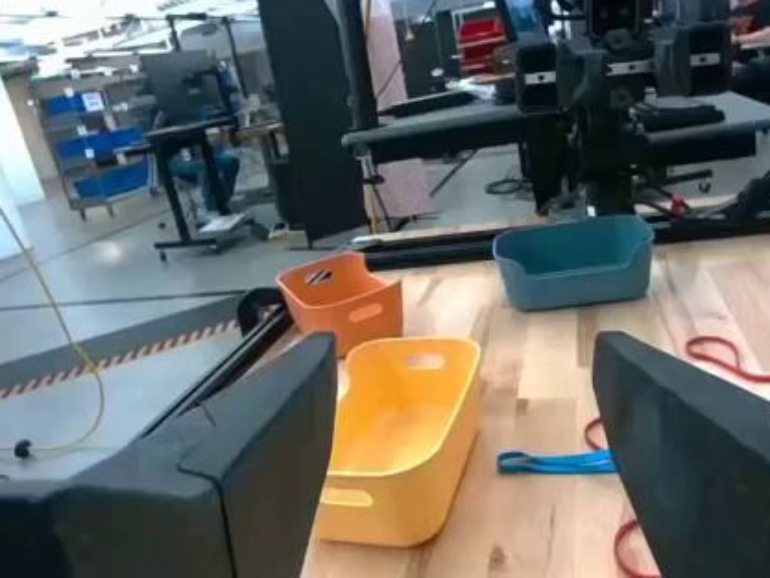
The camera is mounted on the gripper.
Question: what is distance of the yellow basket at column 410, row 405 to the camera
Answer in millimetres.
Answer: I'd say 458 mm.

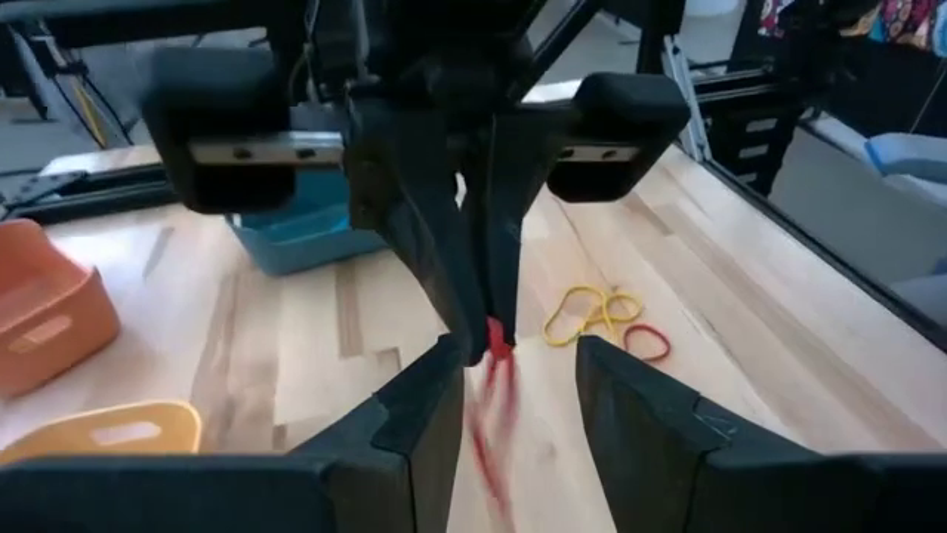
Question: what is distance of the orange basket at column 56, row 311 to the camera
Answer in millimetres.
Answer: I'd say 325 mm.

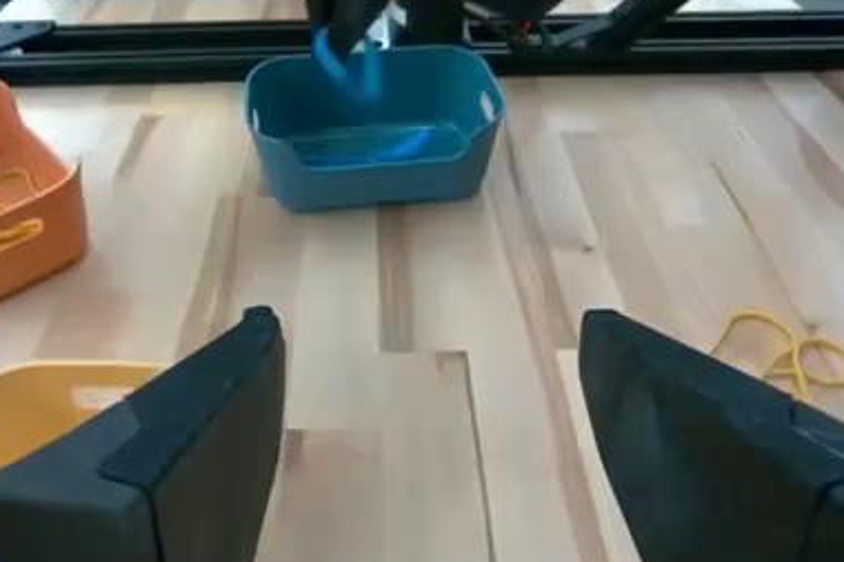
Question: what is distance of the yellow basket at column 36, row 398 to the camera
Answer in millimetres.
Answer: I'd say 285 mm.

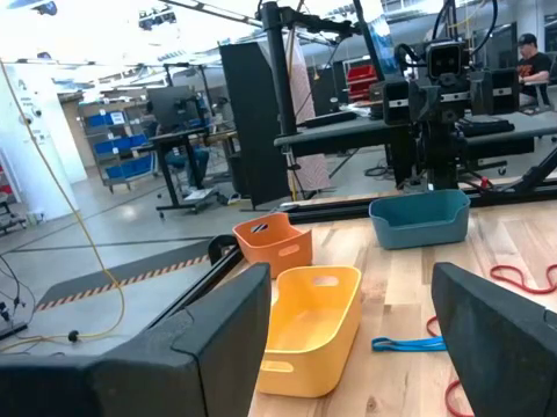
Question: what is distance of the yellow basket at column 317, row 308 to the camera
Answer in millimetres.
Answer: I'd say 458 mm.

